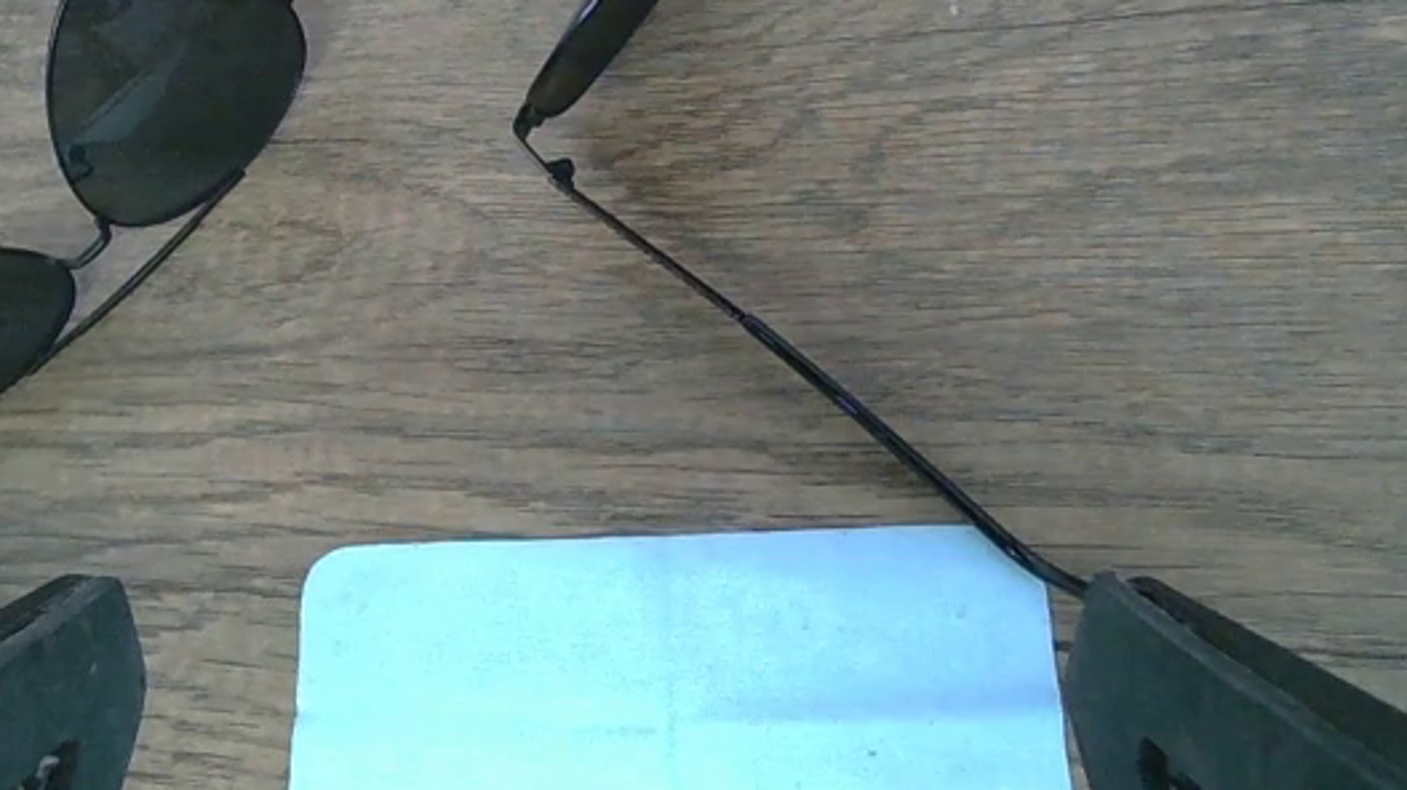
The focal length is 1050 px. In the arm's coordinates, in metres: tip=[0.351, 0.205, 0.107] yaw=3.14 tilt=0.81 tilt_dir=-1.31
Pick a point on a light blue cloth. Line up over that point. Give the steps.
Light blue cloth: at (810, 719)
Spot straight below the gripper: (745, 637)
Offset right in the picture ≈ 0.010 m
Offset up in the picture ≈ -0.014 m
Picture right, in the arm's axes = (cos(yaw), sin(yaw)) = (cos(3.14), sin(3.14)) = (-1.000, 0.002)
Picture up, in the arm's axes = (-sin(yaw), cos(yaw)) = (-0.002, -1.000)
Move = offset right × picture right + offset up × picture up = 0.010 × (-1.000, 0.002) + (-0.014) × (-0.002, -1.000) = (-0.010, 0.014) m
Target = tip + move = (0.351, 0.205) + (-0.010, 0.014) = (0.341, 0.219) m
Length of the move = √((-0.010)² + 0.014²) = 0.017 m
Lined up before moving (within 0.02 m)? 0.017 < 0.02, so yes
